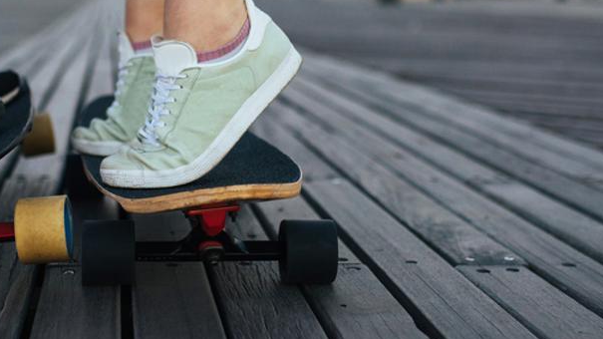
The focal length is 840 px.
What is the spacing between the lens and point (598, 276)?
1431 mm

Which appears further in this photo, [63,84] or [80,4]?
[80,4]

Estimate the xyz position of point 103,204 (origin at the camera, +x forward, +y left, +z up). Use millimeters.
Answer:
(1789, 428, -77)

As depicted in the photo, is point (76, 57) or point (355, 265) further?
point (76, 57)

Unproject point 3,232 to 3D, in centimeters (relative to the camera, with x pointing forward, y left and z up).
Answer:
(133, 48, -10)

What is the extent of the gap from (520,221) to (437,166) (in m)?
0.55

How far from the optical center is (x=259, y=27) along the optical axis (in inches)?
53.5

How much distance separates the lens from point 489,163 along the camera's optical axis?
237 centimetres

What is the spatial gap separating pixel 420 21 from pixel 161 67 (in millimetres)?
10749

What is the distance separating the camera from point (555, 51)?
6.53 metres

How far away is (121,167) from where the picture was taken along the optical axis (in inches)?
50.0

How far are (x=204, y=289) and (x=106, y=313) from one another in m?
0.17

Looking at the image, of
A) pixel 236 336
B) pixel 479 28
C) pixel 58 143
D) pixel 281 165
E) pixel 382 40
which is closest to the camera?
pixel 236 336

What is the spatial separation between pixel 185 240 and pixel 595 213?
0.97 meters

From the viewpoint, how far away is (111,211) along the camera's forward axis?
5.65 ft

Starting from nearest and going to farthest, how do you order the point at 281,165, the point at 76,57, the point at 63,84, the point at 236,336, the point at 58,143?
1. the point at 236,336
2. the point at 281,165
3. the point at 58,143
4. the point at 63,84
5. the point at 76,57

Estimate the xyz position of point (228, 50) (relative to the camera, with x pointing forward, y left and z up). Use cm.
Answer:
(133, 12, 19)

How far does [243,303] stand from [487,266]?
452 mm

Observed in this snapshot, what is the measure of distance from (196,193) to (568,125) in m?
2.15

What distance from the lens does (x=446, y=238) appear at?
161cm

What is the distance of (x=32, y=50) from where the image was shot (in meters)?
5.51

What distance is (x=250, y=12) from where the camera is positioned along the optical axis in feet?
4.47

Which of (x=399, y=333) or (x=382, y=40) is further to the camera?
(x=382, y=40)
